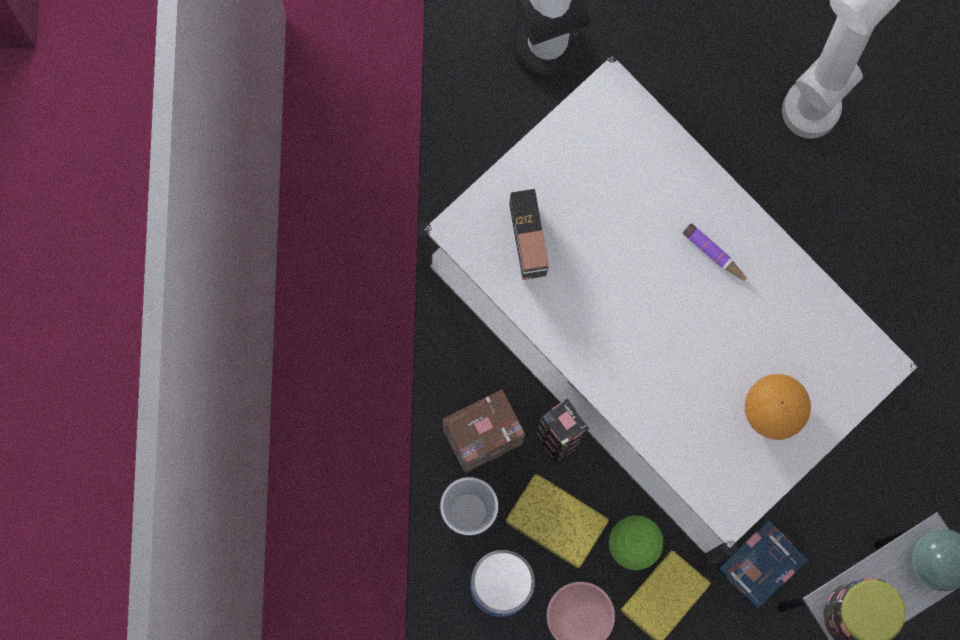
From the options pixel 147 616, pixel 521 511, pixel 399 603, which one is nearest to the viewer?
pixel 147 616

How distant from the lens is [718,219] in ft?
9.024

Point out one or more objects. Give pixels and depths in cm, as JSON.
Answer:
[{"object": "box", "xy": [528, 234], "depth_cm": 267.7}, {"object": "marker", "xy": [713, 251], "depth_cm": 272.8}]

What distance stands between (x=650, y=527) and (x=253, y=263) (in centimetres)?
86.7

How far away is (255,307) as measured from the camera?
3507mm

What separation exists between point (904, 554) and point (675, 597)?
353 millimetres

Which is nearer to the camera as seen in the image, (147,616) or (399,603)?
(147,616)

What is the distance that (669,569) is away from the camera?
2861mm

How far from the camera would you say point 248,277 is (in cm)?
337.7

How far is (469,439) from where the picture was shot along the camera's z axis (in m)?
2.799

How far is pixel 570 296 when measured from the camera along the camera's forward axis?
273.4 cm

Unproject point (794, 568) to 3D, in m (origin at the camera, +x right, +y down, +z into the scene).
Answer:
(0.379, 0.299, 2.873)

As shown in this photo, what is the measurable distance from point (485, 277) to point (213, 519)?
0.509 metres

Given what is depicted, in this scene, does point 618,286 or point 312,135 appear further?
point 312,135

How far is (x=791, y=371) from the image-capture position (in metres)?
2.724

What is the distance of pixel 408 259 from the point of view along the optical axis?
153.08 inches

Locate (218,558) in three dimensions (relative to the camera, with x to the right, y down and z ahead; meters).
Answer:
(-0.334, 0.305, 3.052)

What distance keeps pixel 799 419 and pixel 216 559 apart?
31.73 inches
